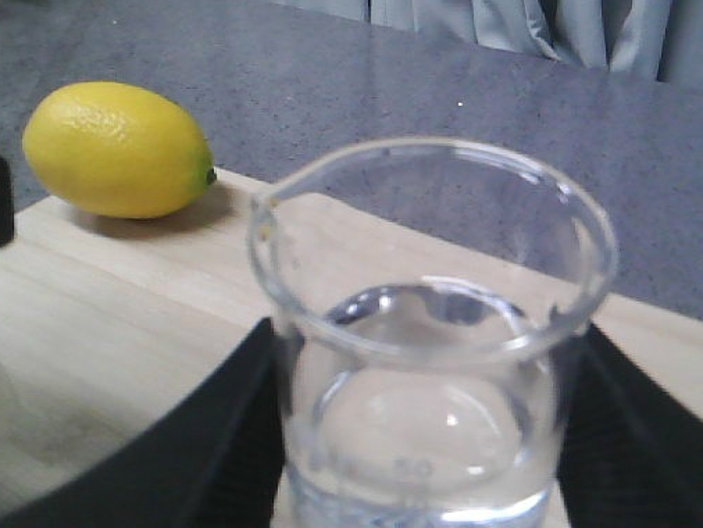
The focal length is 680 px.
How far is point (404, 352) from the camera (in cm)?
8.4
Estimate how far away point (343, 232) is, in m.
0.14
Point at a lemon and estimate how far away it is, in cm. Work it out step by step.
Pixel: (111, 146)
Edge pixels: (109, 216), (130, 85)
Span in the image = sqrt((130 - 109)^2 + (216 - 85)^2) = 133 px
Physical span ≈ 6.2 cm
Depth = focal length * physical span / span in the image = 680 * 6.2 / 133 = 31.7 cm
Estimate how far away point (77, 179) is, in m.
0.31
